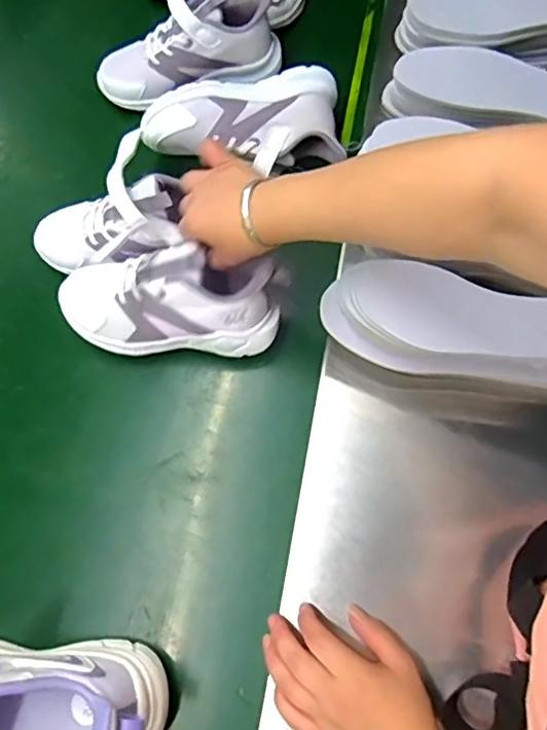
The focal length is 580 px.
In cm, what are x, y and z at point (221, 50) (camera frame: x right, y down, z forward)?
(-5.7, -34.4, 63.9)

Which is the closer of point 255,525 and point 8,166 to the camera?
point 255,525

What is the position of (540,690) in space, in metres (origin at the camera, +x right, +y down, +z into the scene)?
(0.149, 0.181, 0.325)

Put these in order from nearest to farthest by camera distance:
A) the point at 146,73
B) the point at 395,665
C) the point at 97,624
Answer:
the point at 395,665 < the point at 97,624 < the point at 146,73

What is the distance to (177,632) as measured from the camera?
485 mm

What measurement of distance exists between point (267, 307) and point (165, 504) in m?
0.200

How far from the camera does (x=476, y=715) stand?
447mm

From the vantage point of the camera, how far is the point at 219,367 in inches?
22.23

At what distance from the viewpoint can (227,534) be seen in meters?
0.513

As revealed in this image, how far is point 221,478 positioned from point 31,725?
0.240 metres

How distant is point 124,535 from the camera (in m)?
0.516

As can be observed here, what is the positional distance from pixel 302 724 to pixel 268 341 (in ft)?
1.009

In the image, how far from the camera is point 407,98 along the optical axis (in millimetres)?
600

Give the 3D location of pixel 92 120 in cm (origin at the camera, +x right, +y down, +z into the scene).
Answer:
(-21.0, -28.3, 67.6)

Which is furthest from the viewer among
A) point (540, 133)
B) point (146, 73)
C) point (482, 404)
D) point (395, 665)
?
point (146, 73)

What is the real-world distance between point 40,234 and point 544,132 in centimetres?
47.9

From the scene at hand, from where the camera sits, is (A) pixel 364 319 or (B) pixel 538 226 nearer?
(B) pixel 538 226

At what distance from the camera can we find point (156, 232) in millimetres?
530

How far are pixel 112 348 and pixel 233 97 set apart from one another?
281 mm

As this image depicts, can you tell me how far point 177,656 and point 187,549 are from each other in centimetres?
8.4

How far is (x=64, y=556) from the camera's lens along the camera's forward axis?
509 millimetres

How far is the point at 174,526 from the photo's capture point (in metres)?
0.517

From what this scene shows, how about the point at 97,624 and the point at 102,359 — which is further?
the point at 102,359
